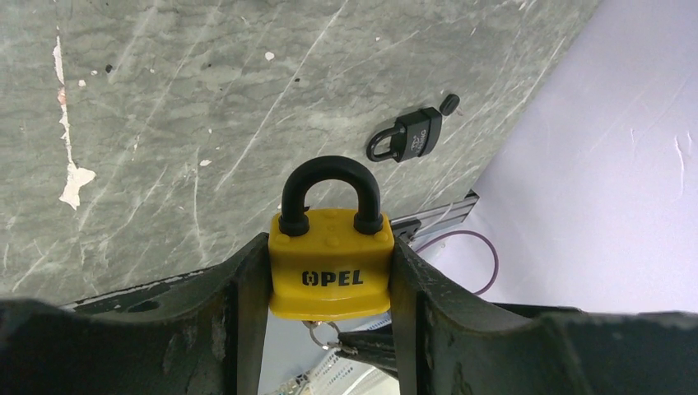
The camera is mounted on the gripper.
Actual length of the black padlock at x=413, y=135, please. I need it in centimetres. About 9.0 cm
The curved black shackle at x=326, y=168 is how far from the camera? I need it in centimetres. About 11.5 cm
